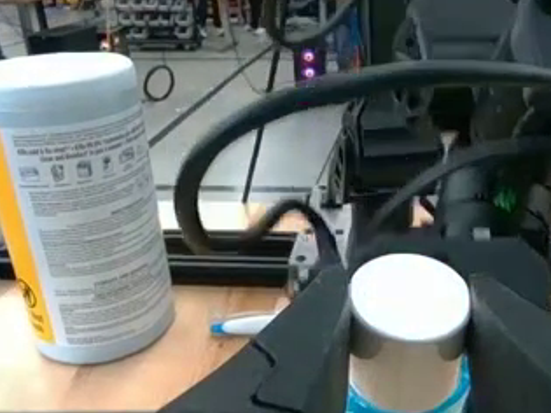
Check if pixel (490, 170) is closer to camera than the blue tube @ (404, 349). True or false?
False
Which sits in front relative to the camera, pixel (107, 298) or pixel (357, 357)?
Pretty sure it's pixel (357, 357).
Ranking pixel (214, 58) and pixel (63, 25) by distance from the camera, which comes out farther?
pixel (214, 58)
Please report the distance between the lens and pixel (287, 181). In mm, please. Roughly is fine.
3060 millimetres, roughly.
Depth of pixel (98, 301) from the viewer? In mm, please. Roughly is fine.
Approximately 426 millimetres.
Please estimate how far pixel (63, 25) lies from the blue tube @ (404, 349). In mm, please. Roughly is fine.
It comes to 5383 millimetres.
